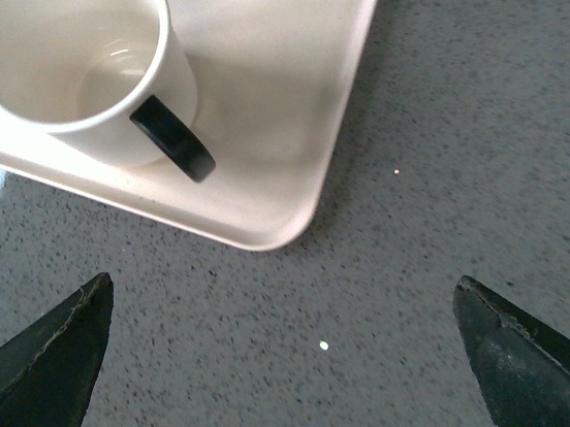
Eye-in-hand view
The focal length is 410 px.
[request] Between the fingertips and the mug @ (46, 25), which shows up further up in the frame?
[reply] the mug @ (46, 25)
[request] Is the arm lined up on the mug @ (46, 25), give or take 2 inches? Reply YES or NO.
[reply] NO
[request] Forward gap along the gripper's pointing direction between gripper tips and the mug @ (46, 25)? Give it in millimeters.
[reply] 148 millimeters
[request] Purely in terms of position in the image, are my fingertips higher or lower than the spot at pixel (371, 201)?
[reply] lower
